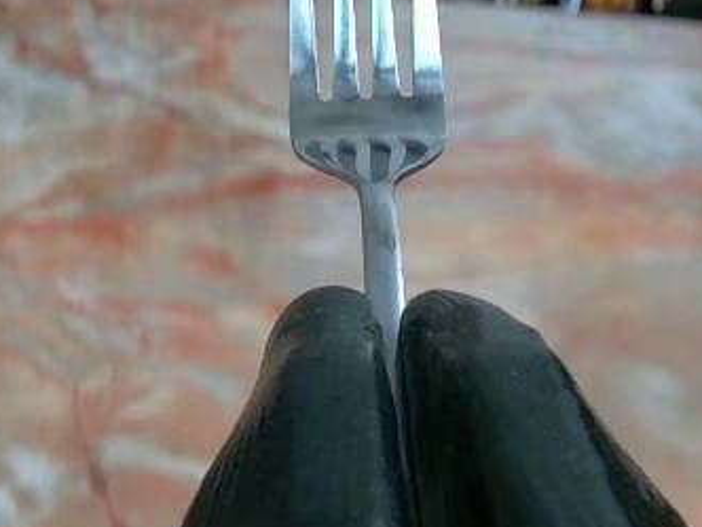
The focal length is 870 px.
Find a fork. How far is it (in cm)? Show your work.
Location: (371, 140)
Endpoints: (290, 138), (445, 138)
Size in pixels = 445 - 290 = 155 px
Physical size ≈ 2.3 cm
Distance from the camera = focal length · physical size / size in pixels = 870 · 2.3 / 155 = 12.9 cm
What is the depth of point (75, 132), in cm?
45.3
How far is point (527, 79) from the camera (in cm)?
55.8
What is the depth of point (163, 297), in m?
0.31
